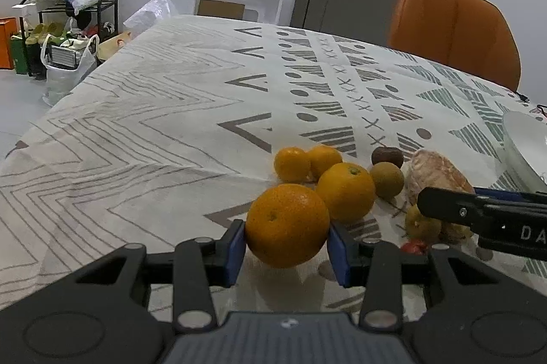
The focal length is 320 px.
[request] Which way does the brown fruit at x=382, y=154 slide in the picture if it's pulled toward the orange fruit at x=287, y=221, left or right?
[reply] Left.
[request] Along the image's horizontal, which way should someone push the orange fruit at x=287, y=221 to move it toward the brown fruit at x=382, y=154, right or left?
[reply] Right.
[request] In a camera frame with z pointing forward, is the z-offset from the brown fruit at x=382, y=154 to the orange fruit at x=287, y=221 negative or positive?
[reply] Negative.
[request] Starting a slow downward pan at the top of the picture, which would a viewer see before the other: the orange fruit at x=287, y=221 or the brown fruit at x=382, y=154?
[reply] The brown fruit.
